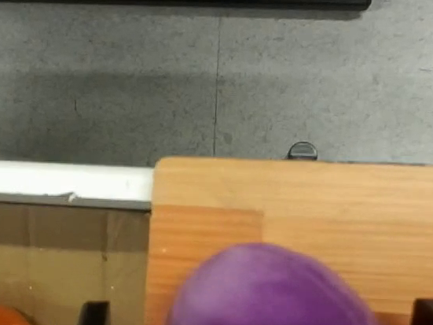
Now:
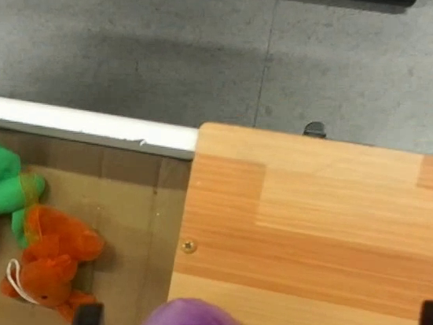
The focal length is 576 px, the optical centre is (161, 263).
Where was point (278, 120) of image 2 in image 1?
[240, 146]
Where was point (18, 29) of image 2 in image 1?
out of view
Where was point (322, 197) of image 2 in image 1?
[355, 251]
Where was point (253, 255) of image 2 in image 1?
out of view
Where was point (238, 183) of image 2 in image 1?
[223, 243]
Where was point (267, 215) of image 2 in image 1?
hidden
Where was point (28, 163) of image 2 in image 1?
out of view
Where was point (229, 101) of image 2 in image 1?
[182, 132]
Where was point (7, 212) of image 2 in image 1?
out of view
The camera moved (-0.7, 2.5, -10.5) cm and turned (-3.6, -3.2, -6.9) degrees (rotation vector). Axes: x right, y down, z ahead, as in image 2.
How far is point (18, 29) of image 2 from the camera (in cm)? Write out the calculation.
In image 1: out of view, so can't triangulate
Depth by eye ≈ 92.5 cm
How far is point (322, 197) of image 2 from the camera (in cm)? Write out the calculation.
In image 1: (355, 251)
Lens distortion: small
With the camera's turn undone = (355, 251) rotated by (3.6, 3.2, 6.9) degrees = (394, 240)
Disparity in x = 394 − 322 = 72 px
Pixels from centre = 394 − 161 = 233 px
Depth = (focal length × move right − pixels from centre × move ahead) ÷ disparity = (576 × (-0.7) − 233 × (-10.5)) ÷ 72 = (-403.2 − (-2446.5)) ÷ 72 = 2043.3 ÷ 72 = 28.4 cm
